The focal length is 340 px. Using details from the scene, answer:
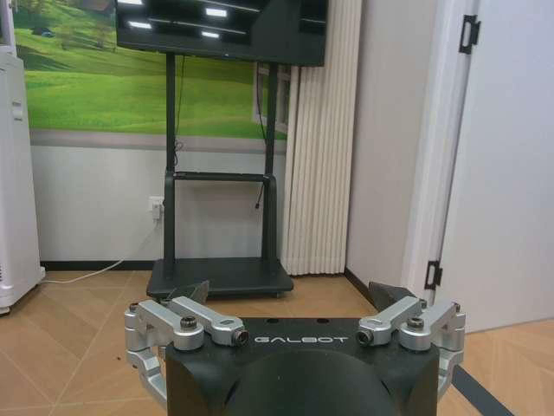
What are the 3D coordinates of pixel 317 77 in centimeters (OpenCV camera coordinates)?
(23.2, -71.1, 179.6)

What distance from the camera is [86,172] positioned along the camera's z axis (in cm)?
182.6

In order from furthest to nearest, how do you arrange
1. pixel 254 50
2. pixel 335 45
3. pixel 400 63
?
pixel 335 45, pixel 254 50, pixel 400 63

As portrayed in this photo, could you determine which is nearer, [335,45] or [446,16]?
[446,16]

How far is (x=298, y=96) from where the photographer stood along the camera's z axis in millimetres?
1819

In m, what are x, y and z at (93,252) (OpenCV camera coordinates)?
(-1.030, 0.236, 1.924)

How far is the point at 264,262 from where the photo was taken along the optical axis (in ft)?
6.507

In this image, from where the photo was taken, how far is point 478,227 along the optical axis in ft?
4.631

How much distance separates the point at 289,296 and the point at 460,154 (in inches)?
40.46

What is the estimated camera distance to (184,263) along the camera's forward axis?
74.99 inches

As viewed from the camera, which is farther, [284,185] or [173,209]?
[284,185]

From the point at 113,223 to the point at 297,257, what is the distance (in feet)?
3.488

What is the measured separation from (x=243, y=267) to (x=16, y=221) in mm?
1069

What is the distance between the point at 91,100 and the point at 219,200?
0.850 m

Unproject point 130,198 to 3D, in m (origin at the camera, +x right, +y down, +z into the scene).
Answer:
(-0.803, -0.074, 1.896)

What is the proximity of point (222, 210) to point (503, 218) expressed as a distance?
140.0 centimetres

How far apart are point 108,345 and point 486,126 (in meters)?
1.703

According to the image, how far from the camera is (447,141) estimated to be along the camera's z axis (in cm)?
131.8

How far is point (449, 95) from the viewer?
128.2 centimetres

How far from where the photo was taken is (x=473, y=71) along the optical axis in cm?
127.3

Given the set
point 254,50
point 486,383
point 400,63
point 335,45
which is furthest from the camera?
point 335,45

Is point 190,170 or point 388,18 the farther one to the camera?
point 190,170

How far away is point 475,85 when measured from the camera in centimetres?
128.3
